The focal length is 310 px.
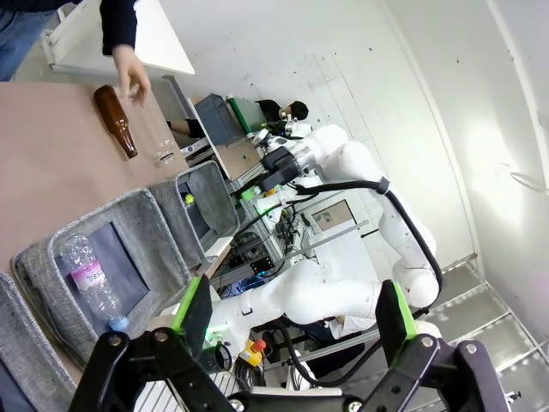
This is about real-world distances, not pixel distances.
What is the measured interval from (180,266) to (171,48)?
1297 millimetres

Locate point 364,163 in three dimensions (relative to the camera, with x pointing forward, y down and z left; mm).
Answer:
(721, -113, -216)

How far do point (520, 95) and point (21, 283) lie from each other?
2.656 metres

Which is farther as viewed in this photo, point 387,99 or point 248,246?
point 387,99

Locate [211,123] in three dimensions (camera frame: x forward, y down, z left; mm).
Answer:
(1794, -525, 377)

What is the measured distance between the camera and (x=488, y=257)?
321.2cm

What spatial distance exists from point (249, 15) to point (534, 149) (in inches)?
126.54

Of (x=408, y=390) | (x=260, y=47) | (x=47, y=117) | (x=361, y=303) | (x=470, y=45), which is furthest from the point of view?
(x=260, y=47)

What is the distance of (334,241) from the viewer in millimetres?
1810

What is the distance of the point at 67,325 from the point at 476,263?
4.559m

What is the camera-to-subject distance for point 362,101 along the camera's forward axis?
3346mm

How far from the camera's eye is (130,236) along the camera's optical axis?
0.573 metres

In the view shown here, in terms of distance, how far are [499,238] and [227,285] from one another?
113.62 inches

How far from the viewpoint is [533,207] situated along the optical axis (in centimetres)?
197.4

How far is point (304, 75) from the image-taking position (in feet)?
10.979

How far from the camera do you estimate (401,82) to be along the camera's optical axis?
3193 millimetres

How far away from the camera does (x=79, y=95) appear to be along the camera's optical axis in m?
0.603

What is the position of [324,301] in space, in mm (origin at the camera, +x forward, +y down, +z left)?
(789, 240, -133)

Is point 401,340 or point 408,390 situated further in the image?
point 401,340

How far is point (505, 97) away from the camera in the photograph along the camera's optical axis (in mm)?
1807

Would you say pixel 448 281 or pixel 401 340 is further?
pixel 448 281

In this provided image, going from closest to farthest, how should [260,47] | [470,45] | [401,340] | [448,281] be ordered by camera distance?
1. [401,340]
2. [470,45]
3. [260,47]
4. [448,281]

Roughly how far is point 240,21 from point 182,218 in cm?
334.5
